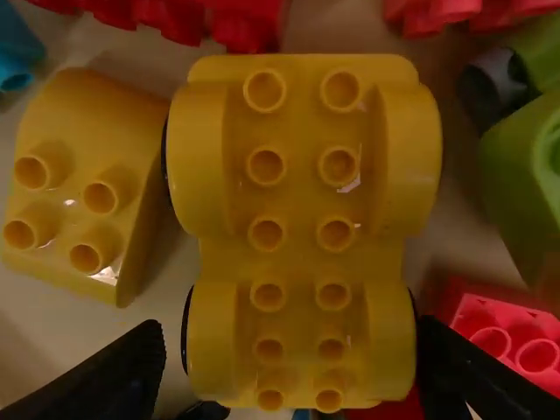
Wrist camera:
- If the yellow sloped block @ (74, 187) rolls and bumps the pink-red brick @ (512, 336), does the pink-red brick @ (512, 336) get pushed left or right as the camera sees it?
- Right
- To stack the pink-red brick @ (512, 336) on top of the yellow sloped block @ (74, 187), which way across the picture must the pink-red brick @ (512, 336) be moved, right or left?
- Left
- With image rows numbered from the top starting at zero, is the row number of the pink-red brick @ (512, 336) larger than that of the yellow sloped block @ (74, 187)?
- Yes
